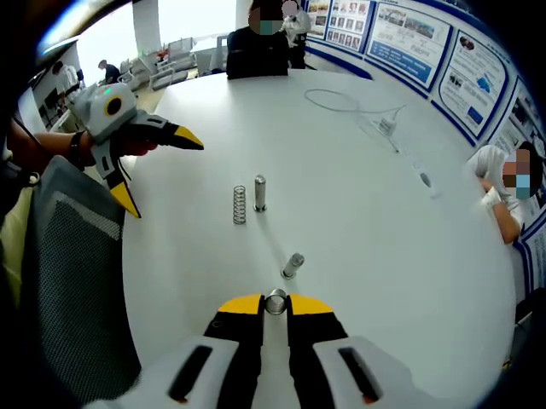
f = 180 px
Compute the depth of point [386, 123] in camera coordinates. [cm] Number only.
34.9
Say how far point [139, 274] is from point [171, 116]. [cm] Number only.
37.8
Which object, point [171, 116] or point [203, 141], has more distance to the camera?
point [171, 116]
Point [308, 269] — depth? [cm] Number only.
19.7
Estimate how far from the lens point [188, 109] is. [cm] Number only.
36.9
